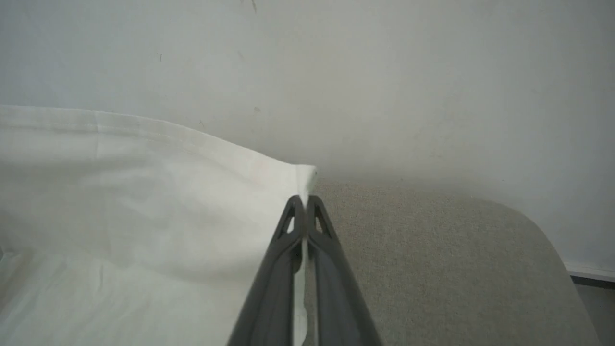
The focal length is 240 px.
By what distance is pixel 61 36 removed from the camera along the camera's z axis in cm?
37.3

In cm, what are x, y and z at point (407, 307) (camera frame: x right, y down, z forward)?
(10.0, 13.3, 22.9)

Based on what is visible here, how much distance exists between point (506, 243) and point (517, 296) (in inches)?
2.83

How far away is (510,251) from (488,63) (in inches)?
9.12

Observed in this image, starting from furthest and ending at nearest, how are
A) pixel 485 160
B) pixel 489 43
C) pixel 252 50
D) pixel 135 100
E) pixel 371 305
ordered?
pixel 135 100 → pixel 485 160 → pixel 252 50 → pixel 489 43 → pixel 371 305

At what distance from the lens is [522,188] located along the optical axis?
40.0cm

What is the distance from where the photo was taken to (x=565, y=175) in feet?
1.193

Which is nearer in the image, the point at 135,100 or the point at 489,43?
the point at 489,43

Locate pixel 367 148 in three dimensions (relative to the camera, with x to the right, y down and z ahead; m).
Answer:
(0.107, -0.041, 0.410)

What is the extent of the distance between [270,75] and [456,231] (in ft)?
1.092

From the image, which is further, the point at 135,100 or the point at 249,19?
the point at 135,100

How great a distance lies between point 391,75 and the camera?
315 millimetres

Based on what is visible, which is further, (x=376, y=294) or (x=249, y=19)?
(x=249, y=19)

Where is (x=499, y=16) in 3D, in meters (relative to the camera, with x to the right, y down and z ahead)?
(0.210, -0.168, 0.244)

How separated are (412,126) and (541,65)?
161 millimetres

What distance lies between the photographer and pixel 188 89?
0.397 m

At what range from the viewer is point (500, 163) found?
37.5 centimetres

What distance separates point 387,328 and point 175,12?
449mm

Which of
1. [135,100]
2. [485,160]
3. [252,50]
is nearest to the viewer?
[252,50]

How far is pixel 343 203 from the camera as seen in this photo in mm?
325

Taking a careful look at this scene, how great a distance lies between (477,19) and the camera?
0.251m

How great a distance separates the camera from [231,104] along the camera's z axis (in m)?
0.403

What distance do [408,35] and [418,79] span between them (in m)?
0.059
